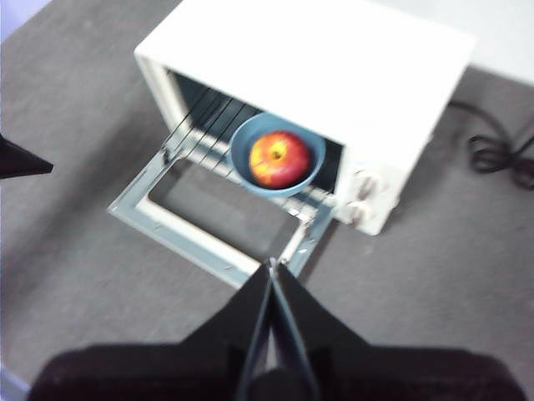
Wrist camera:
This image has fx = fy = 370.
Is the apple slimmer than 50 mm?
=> No
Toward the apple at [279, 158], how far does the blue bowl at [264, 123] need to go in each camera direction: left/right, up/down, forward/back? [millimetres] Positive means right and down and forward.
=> [19, 49, -31]
